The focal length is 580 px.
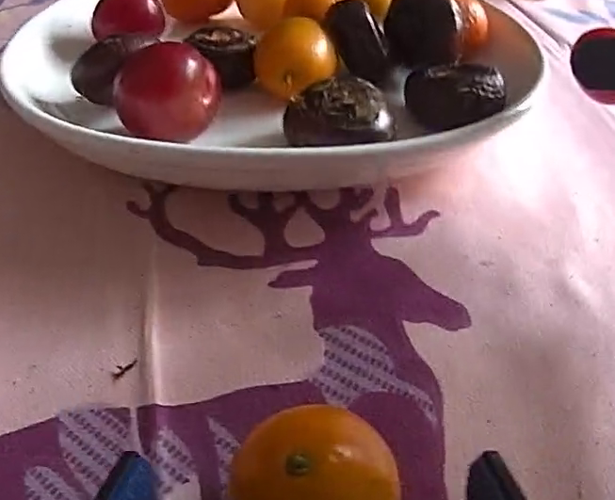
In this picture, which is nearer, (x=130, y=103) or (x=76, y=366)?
(x=76, y=366)

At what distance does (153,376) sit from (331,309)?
0.06m

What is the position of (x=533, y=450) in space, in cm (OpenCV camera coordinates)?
(6.2, 5.4, 14.3)

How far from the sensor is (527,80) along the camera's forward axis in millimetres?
238

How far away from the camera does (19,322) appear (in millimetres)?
167

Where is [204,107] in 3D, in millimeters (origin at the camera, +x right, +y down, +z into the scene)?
(-38, -54, 212)

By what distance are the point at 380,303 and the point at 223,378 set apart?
0.06 metres

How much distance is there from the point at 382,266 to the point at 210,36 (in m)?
0.14

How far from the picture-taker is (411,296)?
0.598 feet

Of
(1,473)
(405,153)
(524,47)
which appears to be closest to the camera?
(1,473)

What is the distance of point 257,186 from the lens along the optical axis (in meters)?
0.19

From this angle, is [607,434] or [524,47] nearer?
[607,434]

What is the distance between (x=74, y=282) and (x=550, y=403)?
15.4cm

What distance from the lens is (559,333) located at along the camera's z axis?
0.573 ft

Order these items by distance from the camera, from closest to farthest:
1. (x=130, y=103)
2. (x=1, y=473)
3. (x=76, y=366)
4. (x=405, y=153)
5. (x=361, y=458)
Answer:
(x=361, y=458), (x=1, y=473), (x=76, y=366), (x=405, y=153), (x=130, y=103)

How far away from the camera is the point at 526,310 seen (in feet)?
0.59

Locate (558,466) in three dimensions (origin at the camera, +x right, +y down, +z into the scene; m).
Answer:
(0.069, 0.058, 0.140)

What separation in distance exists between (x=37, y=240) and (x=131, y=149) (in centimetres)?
5.5

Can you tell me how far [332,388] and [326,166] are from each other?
6.6 cm

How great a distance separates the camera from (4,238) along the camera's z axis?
0.635 feet

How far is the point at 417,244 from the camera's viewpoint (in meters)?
0.20

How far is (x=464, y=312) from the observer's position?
179 mm

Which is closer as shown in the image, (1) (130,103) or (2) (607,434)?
(2) (607,434)
